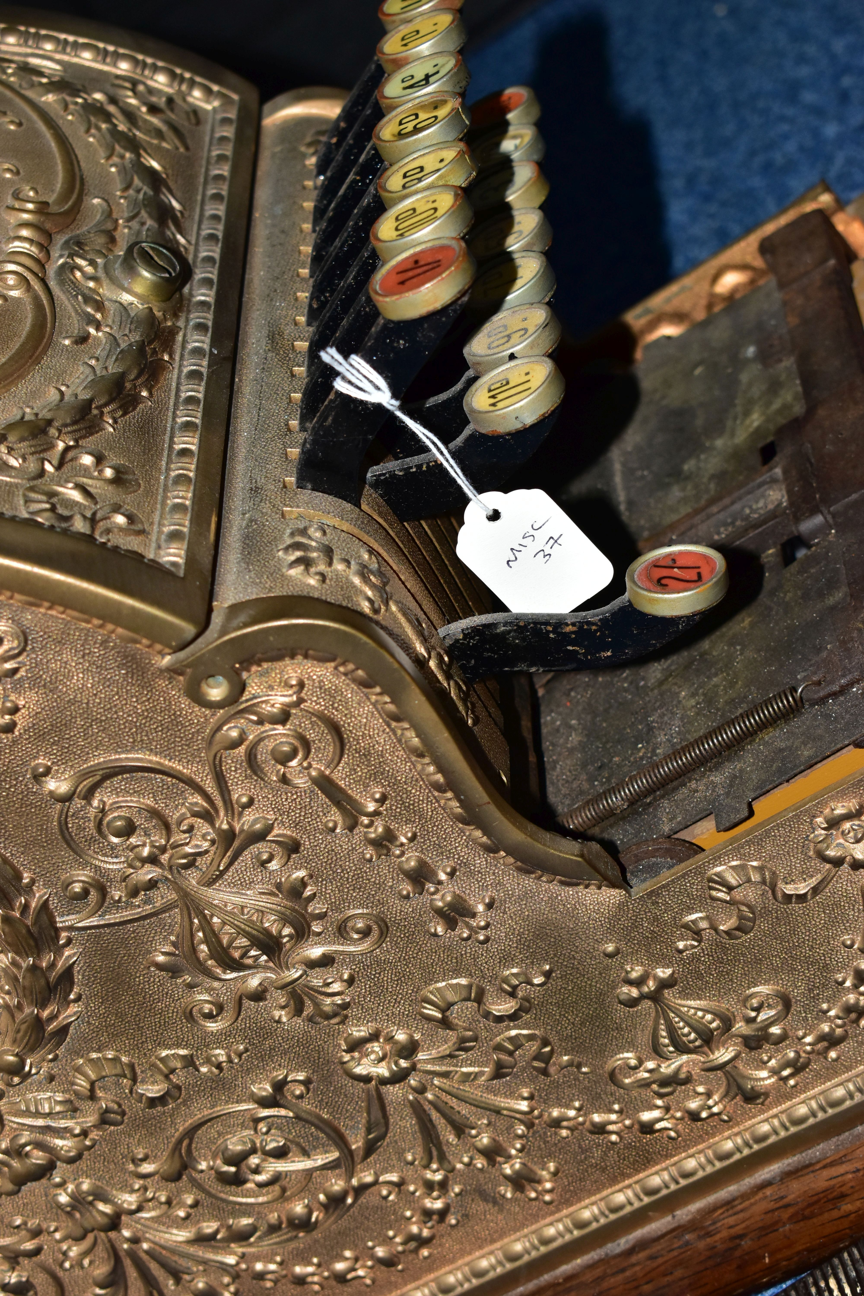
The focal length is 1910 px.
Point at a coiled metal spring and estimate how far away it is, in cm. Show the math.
Location: (683, 761)
Opposite edges: (564, 826), (802, 686)
Span in the image = sqrt((802 - 564)**2 + (826 - 686)**2) = 276 px
True span ~ 6.8 cm
Depth = focal length * true span / span in the image = 1910 * 6.8 / 276 = 47.1 cm
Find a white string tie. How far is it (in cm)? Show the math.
Location: (382, 394)
Opposite edges: (325, 347), (494, 509)
Span in the image = sqrt((494 - 325)**2 + (509 - 347)**2) = 234 px
True span ~ 5.3 cm
Depth = focal length * true span / span in the image = 1910 * 5.3 / 234 = 43.3 cm
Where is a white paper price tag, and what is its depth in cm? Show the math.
Location: (531, 552)
Opposite edges: (465, 515), (599, 590)
Span in the image = sqrt((599 - 465)**2 + (590 - 515)**2) = 154 px
True span ~ 3.7 cm
Depth = focal length * true span / span in the image = 1910 * 3.7 / 154 = 45.9 cm
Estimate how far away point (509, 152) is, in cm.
50.8
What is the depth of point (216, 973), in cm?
45.0
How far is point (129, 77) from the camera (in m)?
0.539
